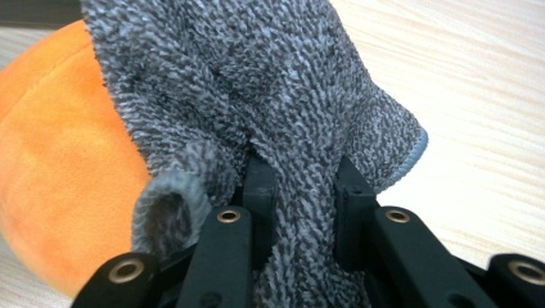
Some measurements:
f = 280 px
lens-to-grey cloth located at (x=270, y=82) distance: 83 mm
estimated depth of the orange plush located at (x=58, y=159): 92 mm
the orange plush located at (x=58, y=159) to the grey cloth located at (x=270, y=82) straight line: 74 mm
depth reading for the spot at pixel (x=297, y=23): 82 mm
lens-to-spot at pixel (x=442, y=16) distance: 292 mm
